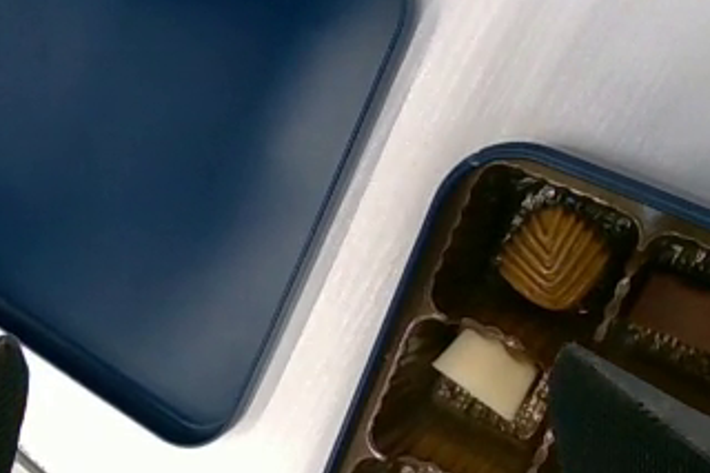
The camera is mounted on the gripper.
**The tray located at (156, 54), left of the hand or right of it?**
Left

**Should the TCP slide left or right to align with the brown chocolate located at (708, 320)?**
Right

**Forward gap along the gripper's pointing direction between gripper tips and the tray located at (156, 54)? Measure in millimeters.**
Around 173 mm

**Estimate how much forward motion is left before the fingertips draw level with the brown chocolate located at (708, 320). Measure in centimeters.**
Around 4.9 cm

